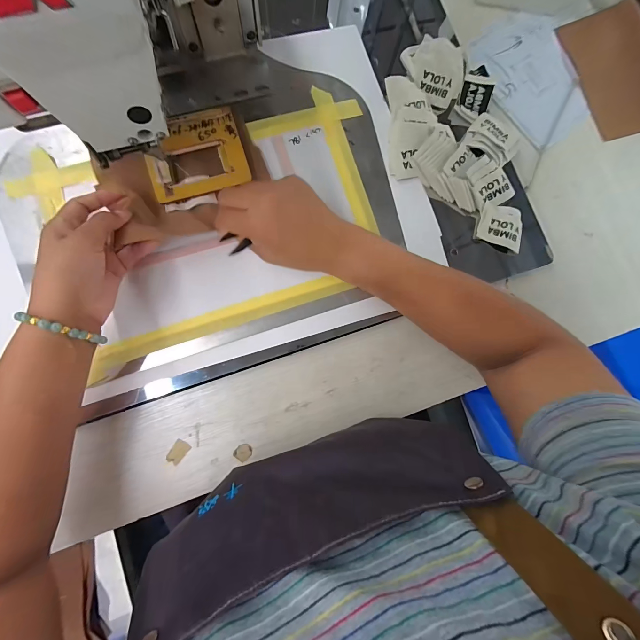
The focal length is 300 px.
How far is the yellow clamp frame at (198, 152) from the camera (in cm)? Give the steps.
Edge pixels: (148, 171), (241, 142)
Real size ≈ 11.0 cm
Apparent size = √((241 - 148)² + (171 - 142)²) = 97 px
Depth = focal length · real size / apparent size = 300 · 11.0 / 97 = 34.0 cm
